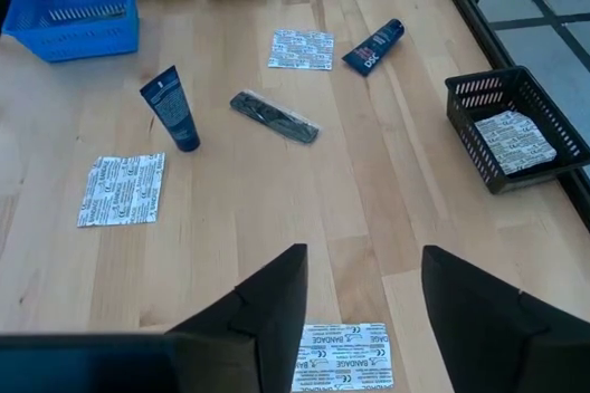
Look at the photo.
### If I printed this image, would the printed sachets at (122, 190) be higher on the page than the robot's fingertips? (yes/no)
Yes.

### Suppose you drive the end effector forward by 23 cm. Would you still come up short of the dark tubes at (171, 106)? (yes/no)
Yes.

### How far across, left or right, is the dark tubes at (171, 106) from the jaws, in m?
0.183 m left.

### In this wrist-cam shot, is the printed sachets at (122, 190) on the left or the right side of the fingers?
Left.

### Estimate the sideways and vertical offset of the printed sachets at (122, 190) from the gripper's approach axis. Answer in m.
0.251 m left / 0.079 m down.

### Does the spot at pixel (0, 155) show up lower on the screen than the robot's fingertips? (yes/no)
No.

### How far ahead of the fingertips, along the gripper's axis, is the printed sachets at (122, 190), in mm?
291 mm.

